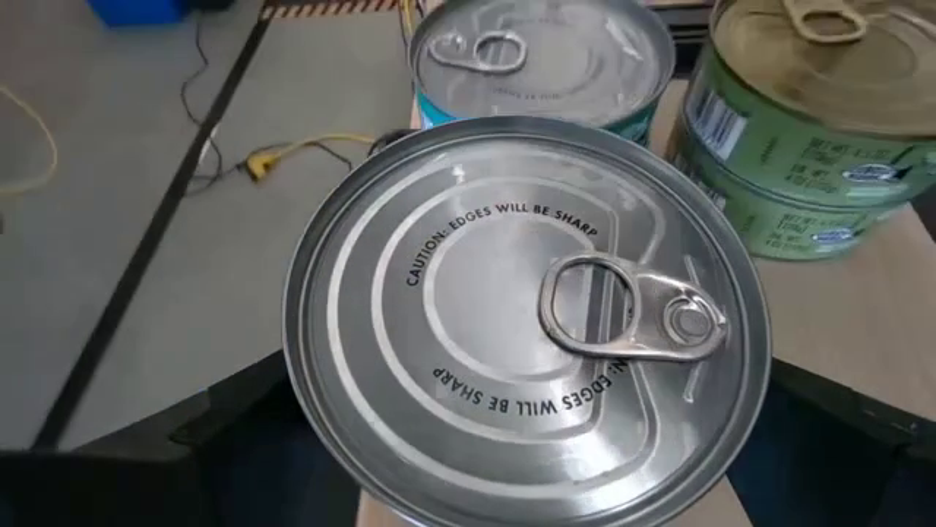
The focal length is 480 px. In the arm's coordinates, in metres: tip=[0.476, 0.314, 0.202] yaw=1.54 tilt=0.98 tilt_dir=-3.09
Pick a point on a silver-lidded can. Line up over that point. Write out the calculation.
Silver-lidded can: pixel (528, 316)
Where the gripper would land: (515, 350)
Offset right in the picture ≈ 0.003 m
Offset up in the picture ≈ -0.007 m (measured in the arm's xy plane; from this camera angle, the point appears above the landing spot)
Picture right, in the arm's axes = (cos(yaw), sin(yaw)) = (cos(1.54), sin(1.54)) = (0.031, 1.000)
Picture up, in the arm's axes = (-sin(yaw), cos(yaw)) = (-1.000, 0.031)
Move = offset right * picture right + offset up * picture up = 0.003 * (0.031, 1.000) + (-0.007) * (-1.000, 0.031) = (0.007, 0.003) m
New position = tip + move = (0.476, 0.314) + (0.007, 0.003) = (0.483, 0.317) m
Length of the move = sqrt(0.007^2 + 0.003^2) = 0.008 m
Lined up to begin with (within 0.02 m)? 0.008 < 0.02, so yes
